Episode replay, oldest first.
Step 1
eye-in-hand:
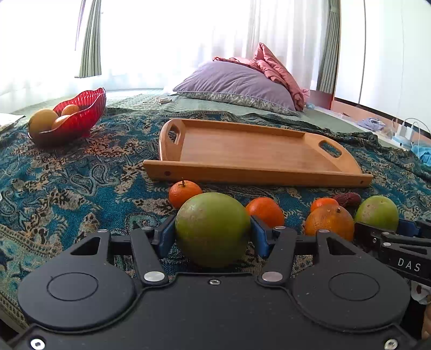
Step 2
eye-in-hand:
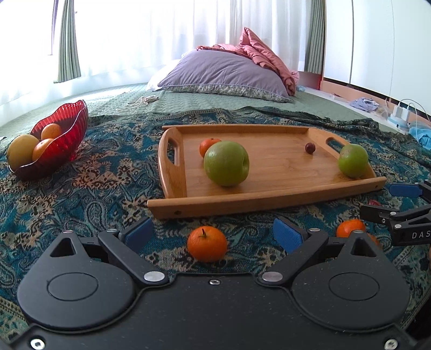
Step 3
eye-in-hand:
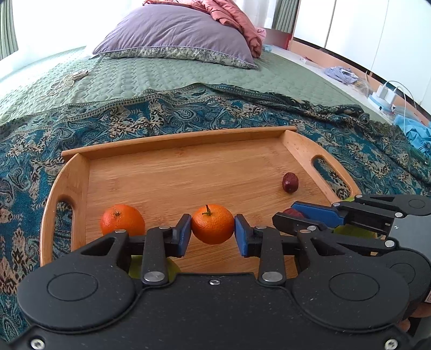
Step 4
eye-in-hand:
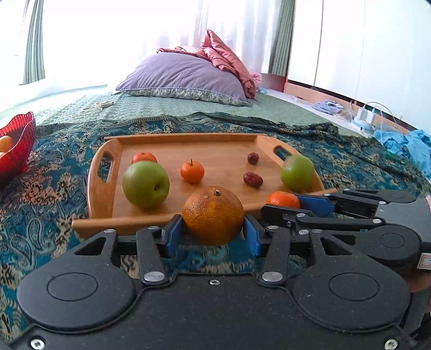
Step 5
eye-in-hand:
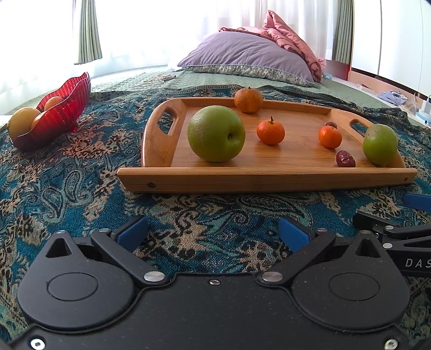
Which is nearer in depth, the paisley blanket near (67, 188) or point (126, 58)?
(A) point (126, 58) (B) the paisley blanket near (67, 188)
(B)
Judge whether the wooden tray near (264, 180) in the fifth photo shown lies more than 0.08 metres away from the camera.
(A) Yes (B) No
(A)
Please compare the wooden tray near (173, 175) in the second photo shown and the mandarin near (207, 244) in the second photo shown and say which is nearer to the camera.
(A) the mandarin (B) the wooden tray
(A)
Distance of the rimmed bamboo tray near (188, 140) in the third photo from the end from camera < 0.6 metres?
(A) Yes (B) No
(A)
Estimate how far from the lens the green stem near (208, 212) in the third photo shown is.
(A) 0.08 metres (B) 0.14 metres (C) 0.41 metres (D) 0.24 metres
(B)
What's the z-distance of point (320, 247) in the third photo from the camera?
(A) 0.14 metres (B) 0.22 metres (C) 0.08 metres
(C)
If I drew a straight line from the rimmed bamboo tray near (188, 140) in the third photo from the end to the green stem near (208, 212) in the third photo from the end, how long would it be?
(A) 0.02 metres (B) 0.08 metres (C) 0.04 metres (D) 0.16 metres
(D)
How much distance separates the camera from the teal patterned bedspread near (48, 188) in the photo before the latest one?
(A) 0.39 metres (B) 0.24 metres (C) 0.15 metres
(B)
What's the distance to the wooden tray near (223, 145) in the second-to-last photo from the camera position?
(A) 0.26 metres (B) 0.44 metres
(B)
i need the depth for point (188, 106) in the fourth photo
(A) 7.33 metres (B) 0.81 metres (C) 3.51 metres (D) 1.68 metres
(B)
